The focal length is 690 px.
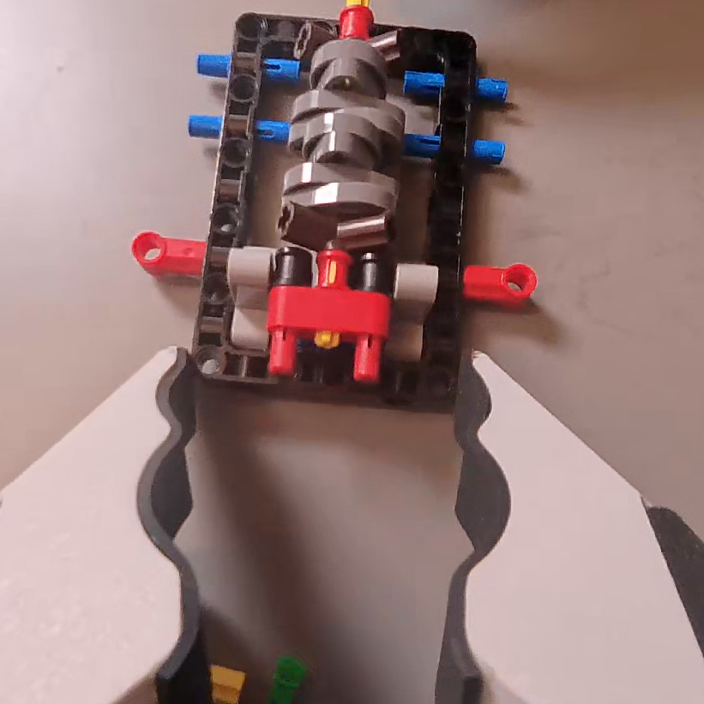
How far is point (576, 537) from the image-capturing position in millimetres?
87

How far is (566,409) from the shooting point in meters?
0.156

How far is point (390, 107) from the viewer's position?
0.472 ft

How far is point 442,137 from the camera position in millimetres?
163

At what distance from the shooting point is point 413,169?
0.170 meters

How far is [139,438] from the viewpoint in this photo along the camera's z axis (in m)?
0.103

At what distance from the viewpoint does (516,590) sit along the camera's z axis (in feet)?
0.256

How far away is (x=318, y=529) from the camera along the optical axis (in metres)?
0.147
